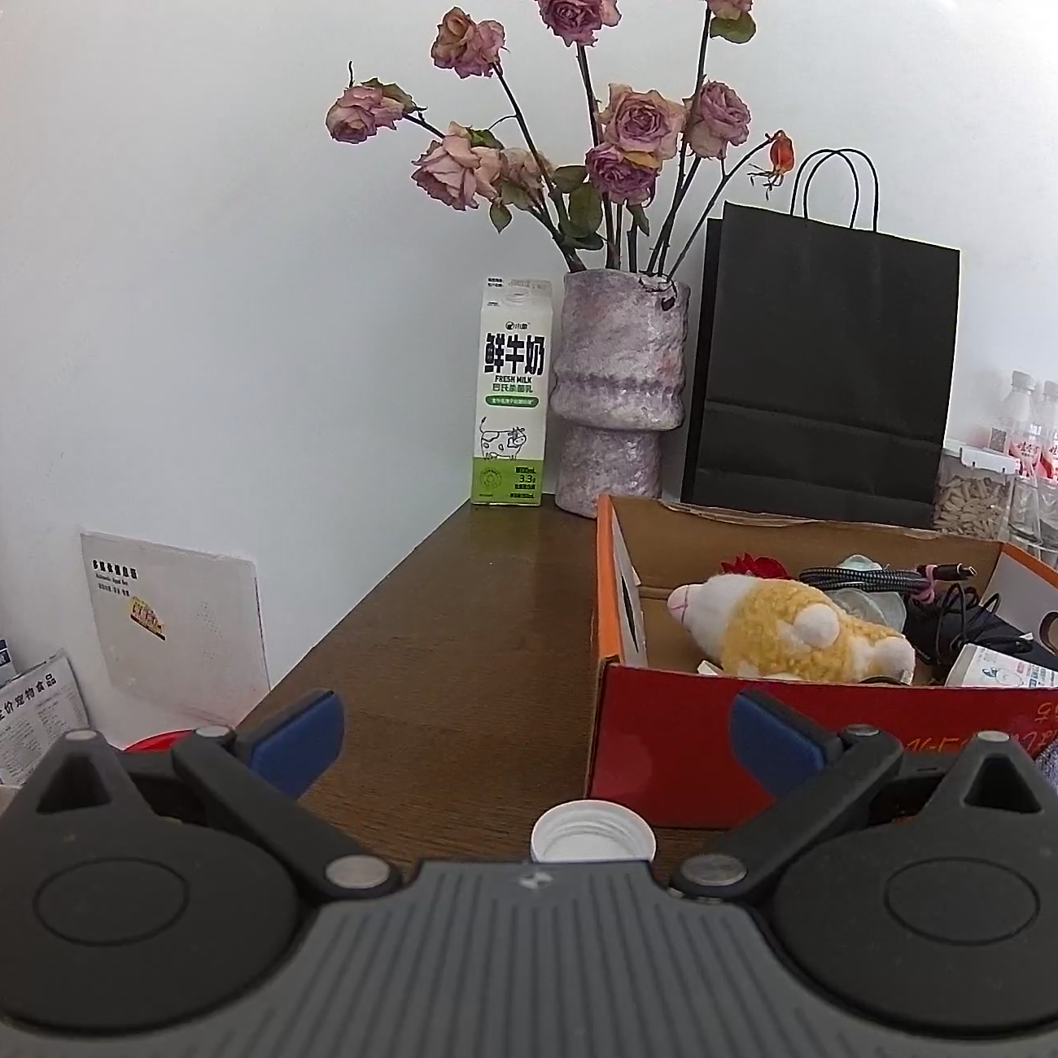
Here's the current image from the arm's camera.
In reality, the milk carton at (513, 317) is 7 centimeters wide.
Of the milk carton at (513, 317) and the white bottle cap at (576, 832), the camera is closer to the white bottle cap.
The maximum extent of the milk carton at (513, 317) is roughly 23 centimeters.
